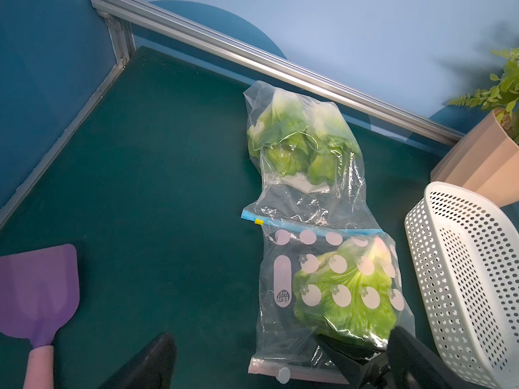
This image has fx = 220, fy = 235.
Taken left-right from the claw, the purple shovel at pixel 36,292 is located 10.4 inches to the left.
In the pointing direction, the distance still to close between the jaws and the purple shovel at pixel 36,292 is 4.4 inches.
